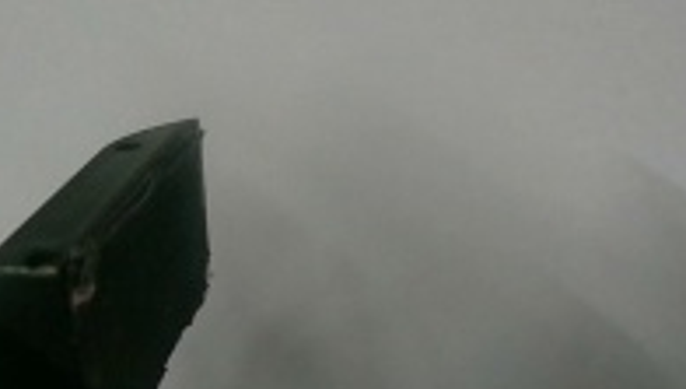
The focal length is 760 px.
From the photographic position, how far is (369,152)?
0.15 metres

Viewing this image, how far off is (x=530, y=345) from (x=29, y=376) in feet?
0.29

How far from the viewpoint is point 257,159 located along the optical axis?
15.4 cm

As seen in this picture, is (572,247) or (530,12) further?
(530,12)

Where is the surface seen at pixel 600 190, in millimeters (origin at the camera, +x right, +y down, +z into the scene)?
(51, -1, 149)

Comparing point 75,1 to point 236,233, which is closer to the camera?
point 236,233

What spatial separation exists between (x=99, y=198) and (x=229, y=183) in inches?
2.88

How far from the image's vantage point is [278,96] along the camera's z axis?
6.35 inches

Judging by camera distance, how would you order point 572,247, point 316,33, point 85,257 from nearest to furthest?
1. point 85,257
2. point 572,247
3. point 316,33

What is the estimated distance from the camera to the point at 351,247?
14.4 centimetres

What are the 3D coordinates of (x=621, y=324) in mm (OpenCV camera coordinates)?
(50, 23, 135)

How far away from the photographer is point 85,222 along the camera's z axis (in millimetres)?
74

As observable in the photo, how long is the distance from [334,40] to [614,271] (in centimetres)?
7.7

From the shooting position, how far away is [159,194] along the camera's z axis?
0.09 metres

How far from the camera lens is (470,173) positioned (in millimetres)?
152

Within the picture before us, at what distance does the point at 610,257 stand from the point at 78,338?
10.3 centimetres

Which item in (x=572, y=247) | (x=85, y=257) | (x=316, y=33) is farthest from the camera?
(x=316, y=33)

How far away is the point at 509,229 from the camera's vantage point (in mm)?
145

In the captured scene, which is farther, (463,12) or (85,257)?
(463,12)

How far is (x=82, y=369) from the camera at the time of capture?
7.1 cm

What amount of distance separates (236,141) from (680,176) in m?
0.09

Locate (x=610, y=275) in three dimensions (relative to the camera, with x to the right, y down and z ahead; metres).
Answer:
(0.050, 0.015, 0.140)

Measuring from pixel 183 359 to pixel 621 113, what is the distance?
100mm
